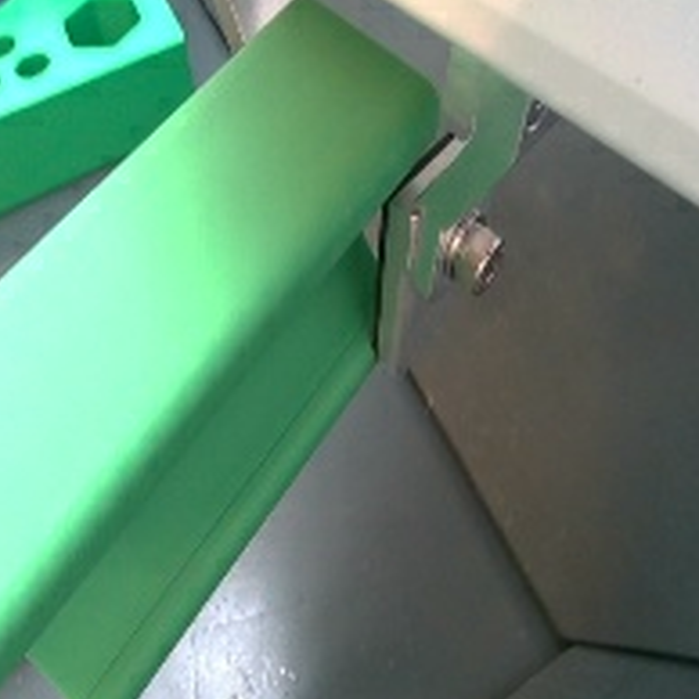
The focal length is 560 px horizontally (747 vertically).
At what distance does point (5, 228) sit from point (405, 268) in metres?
0.33

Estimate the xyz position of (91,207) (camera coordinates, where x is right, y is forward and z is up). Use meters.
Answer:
(-0.050, 0.107, 0.021)

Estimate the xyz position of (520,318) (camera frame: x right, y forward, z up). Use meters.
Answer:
(0.079, 0.264, 0.010)

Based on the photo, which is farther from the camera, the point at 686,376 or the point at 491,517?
the point at 491,517

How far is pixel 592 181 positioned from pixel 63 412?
227 mm

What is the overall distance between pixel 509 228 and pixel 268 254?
0.19 m

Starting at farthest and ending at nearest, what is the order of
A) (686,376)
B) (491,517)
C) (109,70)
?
1. (109,70)
2. (491,517)
3. (686,376)

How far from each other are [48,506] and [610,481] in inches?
8.48

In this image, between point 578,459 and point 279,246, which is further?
point 578,459

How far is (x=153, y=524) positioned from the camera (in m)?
0.11

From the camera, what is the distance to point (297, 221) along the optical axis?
0.348 feet

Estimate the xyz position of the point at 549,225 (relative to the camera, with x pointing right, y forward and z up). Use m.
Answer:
(0.089, 0.259, 0.042)

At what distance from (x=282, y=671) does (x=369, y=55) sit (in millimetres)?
196

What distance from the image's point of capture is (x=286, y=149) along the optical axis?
11.3 centimetres

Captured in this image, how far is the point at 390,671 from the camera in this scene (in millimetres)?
241

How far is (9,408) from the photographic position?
0.291 ft

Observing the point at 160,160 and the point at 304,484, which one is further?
the point at 304,484

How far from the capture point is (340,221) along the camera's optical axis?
0.11 meters

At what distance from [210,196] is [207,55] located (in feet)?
1.23

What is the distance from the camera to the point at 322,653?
0.24 m

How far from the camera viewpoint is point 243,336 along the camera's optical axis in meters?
0.10

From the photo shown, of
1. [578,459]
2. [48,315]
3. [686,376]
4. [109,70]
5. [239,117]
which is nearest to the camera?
[48,315]

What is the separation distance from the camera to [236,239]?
4.09 inches
